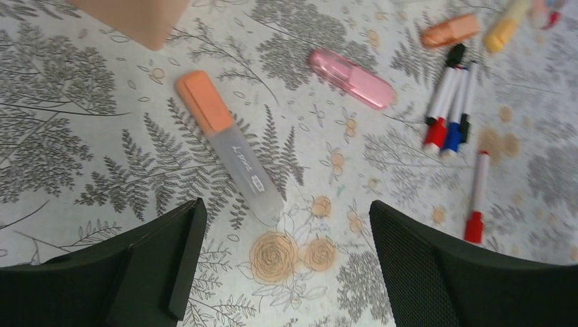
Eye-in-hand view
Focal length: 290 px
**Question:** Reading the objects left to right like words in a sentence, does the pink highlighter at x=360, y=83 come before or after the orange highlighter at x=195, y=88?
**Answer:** After

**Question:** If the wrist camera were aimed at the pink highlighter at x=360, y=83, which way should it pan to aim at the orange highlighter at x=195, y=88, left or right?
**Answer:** Left

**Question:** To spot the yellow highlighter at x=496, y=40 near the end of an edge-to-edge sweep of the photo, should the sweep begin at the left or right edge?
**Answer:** Left

